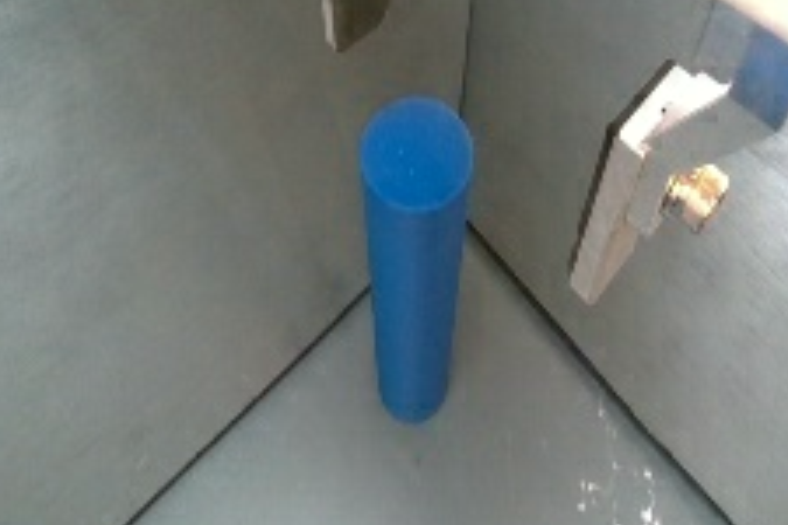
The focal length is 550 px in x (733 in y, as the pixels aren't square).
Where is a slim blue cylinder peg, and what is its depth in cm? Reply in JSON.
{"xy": [418, 159], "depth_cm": 19.3}
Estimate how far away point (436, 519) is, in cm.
28.5
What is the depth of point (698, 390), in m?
0.285
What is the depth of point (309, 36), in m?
0.301
